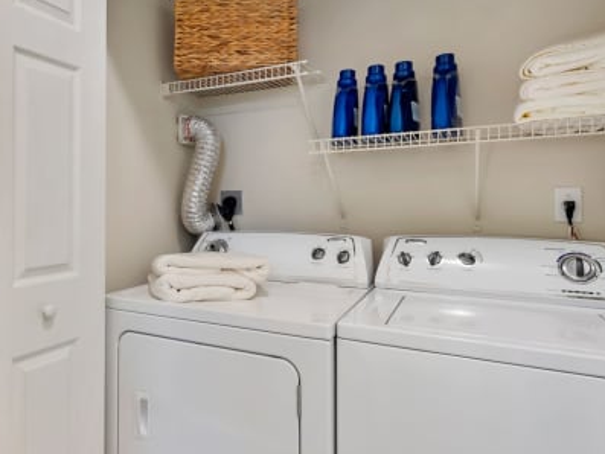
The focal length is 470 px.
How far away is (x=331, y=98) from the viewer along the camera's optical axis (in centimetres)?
193

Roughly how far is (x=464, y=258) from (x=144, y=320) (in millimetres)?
992

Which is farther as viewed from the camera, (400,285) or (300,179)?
(300,179)

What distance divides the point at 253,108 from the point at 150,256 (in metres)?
0.77

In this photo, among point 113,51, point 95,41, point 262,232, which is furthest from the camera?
point 262,232

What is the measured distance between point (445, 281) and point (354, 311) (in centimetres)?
38

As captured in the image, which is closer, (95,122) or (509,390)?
(509,390)

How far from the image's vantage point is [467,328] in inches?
46.9

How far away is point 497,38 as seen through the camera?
176 cm

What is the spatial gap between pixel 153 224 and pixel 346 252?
72 centimetres

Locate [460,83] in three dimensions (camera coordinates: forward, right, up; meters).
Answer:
(1.81, 0.53, 0.51)

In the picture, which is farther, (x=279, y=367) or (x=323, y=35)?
(x=323, y=35)

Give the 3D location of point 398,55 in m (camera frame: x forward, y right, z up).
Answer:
(1.85, 0.33, 0.64)

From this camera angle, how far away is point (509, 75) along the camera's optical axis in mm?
1754

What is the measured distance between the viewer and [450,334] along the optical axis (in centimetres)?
113

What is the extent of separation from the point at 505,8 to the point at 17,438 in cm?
197

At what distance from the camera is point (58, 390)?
120cm

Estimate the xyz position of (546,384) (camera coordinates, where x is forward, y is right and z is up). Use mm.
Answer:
(1061, 455, -304)

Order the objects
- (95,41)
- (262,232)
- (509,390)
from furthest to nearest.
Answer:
(262,232), (95,41), (509,390)

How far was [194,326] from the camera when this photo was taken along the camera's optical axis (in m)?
1.28

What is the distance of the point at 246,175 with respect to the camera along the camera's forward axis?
2041mm

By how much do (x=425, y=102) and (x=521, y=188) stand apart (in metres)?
0.43

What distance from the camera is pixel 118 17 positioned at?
1531 mm
